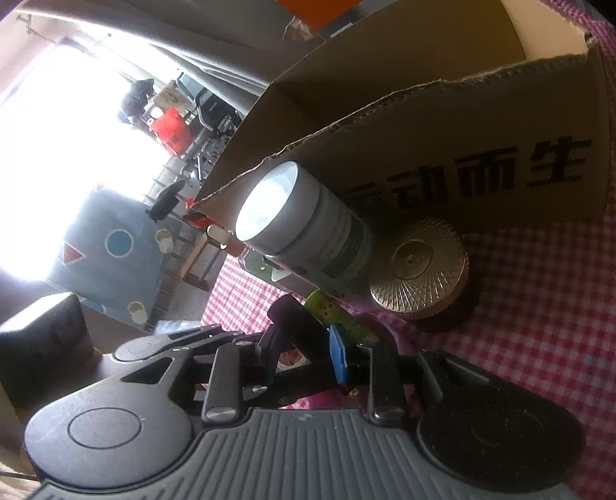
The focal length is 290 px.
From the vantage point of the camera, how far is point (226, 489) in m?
0.04

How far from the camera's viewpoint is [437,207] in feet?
0.48

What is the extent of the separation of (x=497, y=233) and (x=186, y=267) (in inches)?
59.45

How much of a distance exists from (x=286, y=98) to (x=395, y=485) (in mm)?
376

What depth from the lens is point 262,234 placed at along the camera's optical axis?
0.13 metres

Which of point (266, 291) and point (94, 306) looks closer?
point (266, 291)

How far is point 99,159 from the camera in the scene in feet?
5.03

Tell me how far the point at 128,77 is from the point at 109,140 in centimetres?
60.6

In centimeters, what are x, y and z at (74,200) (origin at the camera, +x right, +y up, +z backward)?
(-158.7, 42.0, -143.9)

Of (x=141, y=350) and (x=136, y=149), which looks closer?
(x=141, y=350)

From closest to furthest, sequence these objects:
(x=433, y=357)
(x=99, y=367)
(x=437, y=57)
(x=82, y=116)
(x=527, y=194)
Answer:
(x=433, y=357)
(x=527, y=194)
(x=99, y=367)
(x=437, y=57)
(x=82, y=116)

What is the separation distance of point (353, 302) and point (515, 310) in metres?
0.10

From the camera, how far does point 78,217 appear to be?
4.763 feet

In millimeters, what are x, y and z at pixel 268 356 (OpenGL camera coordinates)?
(-14, -33, -97)

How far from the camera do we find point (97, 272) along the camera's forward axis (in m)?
1.54

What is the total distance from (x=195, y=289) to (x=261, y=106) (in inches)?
59.91

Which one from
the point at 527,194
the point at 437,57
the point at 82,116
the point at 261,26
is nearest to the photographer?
the point at 527,194

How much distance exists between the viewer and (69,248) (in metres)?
1.41

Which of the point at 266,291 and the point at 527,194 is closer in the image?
the point at 527,194

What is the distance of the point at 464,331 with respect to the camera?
138mm

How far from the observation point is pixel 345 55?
0.25m

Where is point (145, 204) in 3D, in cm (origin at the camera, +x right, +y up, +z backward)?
(-114.4, 40.8, -176.1)

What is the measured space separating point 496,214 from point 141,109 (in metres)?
2.11
